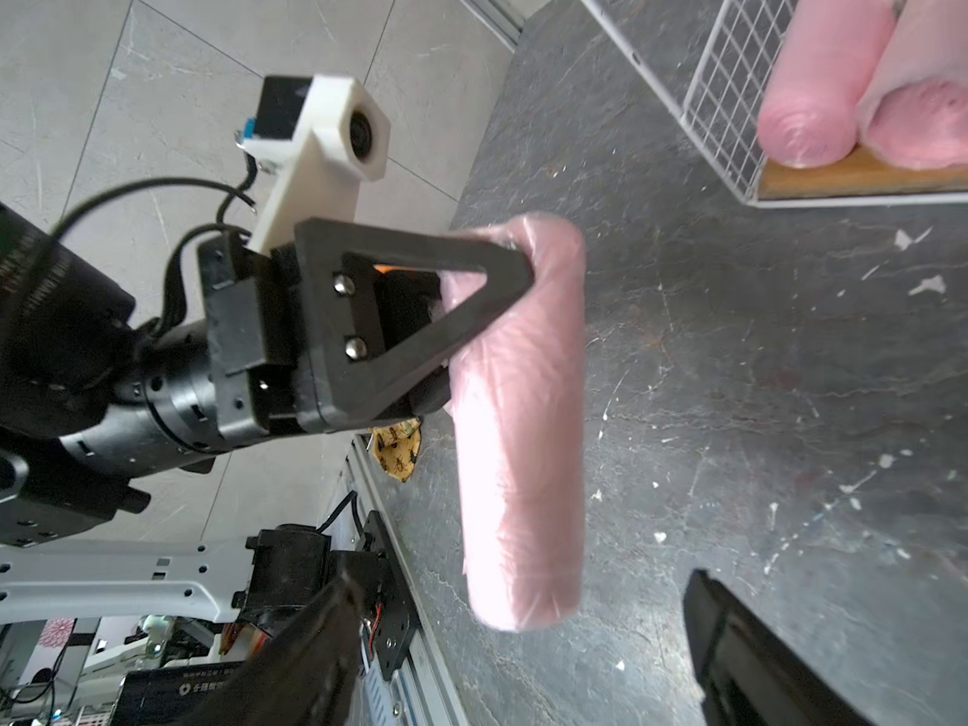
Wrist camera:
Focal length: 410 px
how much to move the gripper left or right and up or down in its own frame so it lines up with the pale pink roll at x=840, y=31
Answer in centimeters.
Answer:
13.2 right, 12.9 up
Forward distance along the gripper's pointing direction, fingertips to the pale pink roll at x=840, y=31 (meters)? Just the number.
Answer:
0.155
